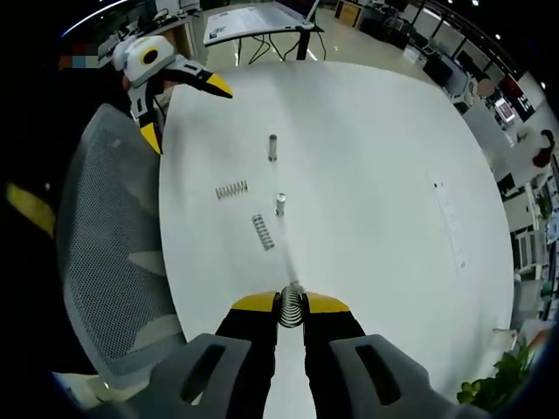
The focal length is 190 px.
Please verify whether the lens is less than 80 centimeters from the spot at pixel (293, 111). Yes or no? yes
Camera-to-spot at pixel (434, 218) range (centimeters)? 31.4 centimeters
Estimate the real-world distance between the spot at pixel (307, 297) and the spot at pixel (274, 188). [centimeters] 21.8 centimeters
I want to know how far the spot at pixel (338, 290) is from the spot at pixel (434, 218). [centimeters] 27.5 centimeters
